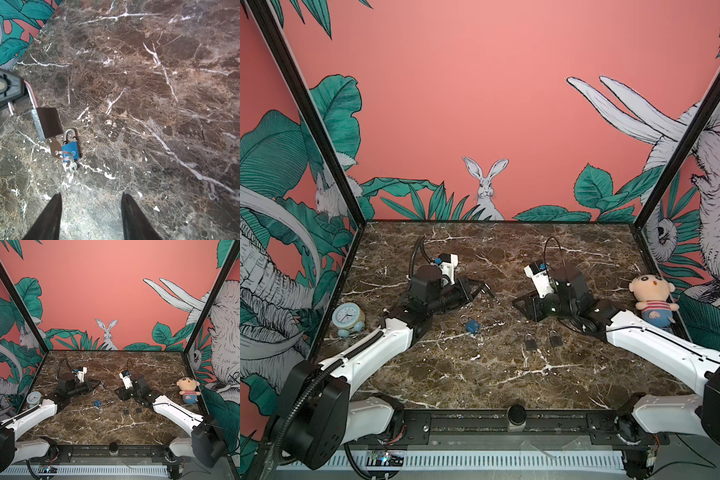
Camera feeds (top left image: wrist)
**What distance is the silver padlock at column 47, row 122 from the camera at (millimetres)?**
108

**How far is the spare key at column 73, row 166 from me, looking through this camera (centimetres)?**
25.9

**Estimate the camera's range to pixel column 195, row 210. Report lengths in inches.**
8.4

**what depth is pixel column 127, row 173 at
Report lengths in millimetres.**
245

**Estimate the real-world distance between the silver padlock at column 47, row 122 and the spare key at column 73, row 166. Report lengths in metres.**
0.177

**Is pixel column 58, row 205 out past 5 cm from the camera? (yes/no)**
Yes

